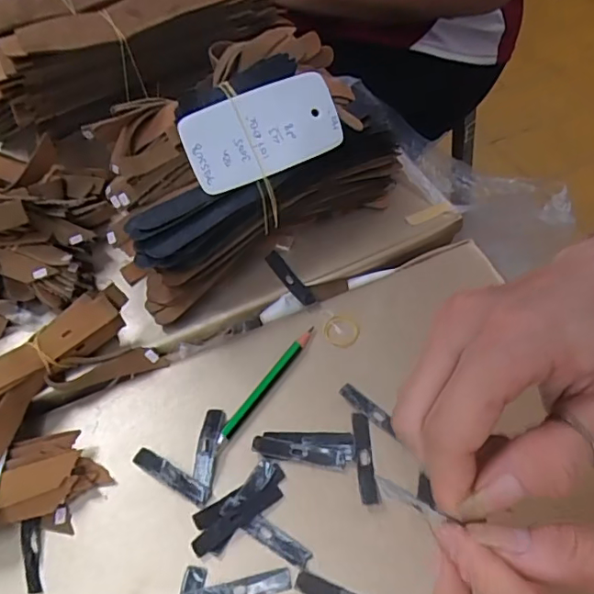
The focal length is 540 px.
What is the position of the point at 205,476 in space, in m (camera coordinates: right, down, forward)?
(-0.051, 0.101, 0.305)

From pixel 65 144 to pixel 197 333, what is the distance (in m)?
0.238

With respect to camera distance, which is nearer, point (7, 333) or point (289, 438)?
point (289, 438)

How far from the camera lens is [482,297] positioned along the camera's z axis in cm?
19.1

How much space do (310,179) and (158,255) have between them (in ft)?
0.385

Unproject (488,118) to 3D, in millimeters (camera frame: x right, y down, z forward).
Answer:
(562, -522, 1562)

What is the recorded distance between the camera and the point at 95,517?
0.986ft

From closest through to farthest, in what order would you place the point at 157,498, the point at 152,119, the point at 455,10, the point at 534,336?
the point at 534,336 → the point at 157,498 → the point at 152,119 → the point at 455,10

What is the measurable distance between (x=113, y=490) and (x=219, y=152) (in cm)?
21.1

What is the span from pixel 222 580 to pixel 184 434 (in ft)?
0.275

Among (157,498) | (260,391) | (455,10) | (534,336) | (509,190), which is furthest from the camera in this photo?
(509,190)

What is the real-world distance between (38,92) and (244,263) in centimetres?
20.2

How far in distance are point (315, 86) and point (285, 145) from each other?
45 millimetres

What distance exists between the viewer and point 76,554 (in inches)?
11.40

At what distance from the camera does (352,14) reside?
63.1 centimetres

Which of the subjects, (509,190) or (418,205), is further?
(509,190)

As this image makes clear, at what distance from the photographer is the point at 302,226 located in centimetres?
40.5

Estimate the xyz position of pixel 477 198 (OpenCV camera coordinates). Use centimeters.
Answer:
(23.5, -12.8, 69.6)

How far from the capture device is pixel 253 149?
352 millimetres

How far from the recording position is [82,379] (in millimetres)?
342

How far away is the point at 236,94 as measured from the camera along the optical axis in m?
0.346

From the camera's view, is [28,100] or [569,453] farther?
[28,100]

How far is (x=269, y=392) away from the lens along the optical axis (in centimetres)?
33.5
